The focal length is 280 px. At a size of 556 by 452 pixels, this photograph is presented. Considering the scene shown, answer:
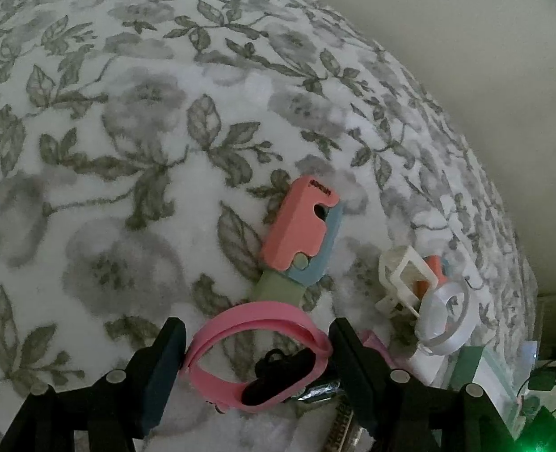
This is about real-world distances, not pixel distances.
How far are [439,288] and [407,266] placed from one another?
3.5 cm

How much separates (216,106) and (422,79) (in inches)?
15.98

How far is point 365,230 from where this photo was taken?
220 mm

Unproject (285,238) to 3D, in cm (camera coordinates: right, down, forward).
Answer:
(0.5, 0.7, 16.4)

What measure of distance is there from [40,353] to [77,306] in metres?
0.040

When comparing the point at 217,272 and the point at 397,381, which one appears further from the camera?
the point at 217,272

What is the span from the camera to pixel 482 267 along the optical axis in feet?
0.988

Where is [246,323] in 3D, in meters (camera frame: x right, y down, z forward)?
(-0.012, 0.036, 0.096)

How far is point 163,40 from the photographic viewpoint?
19.5 cm

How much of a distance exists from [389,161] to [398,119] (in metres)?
0.087

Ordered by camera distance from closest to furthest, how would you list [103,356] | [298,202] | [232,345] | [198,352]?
[198,352] < [103,356] < [232,345] < [298,202]

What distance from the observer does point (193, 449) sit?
0.120 meters

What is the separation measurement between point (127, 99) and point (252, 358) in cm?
19.9

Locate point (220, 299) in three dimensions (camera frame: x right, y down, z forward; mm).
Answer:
(-34, 44, 156)

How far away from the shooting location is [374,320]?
0.658 feet

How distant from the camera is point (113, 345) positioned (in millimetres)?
122

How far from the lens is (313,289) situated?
18.5 centimetres

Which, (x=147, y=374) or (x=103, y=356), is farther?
(x=103, y=356)

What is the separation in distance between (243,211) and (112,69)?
0.525ft

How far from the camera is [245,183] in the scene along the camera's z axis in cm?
18.5

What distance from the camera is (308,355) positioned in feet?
0.360

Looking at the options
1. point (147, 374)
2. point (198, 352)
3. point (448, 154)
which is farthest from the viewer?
point (448, 154)
